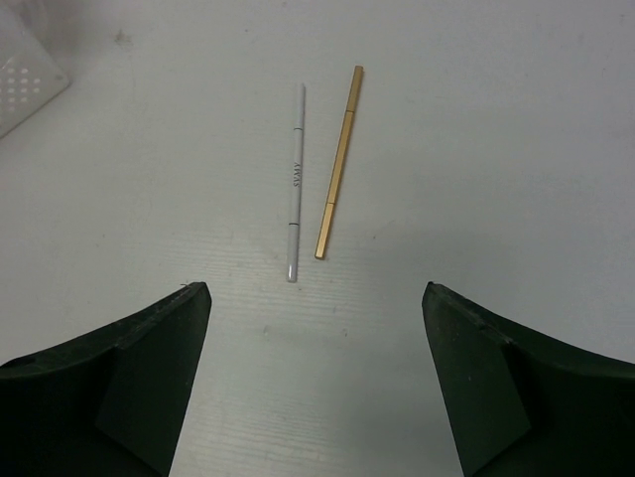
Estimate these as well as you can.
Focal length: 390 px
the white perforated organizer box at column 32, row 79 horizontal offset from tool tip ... 9 in to the left
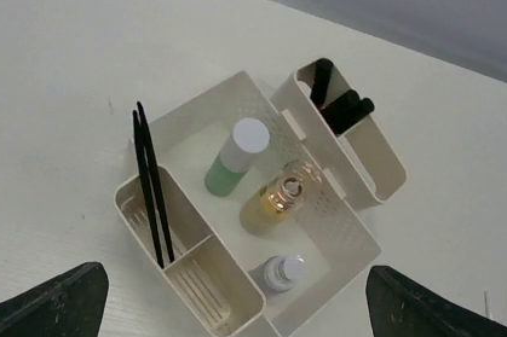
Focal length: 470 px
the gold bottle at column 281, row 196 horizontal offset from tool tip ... 1 in to the right
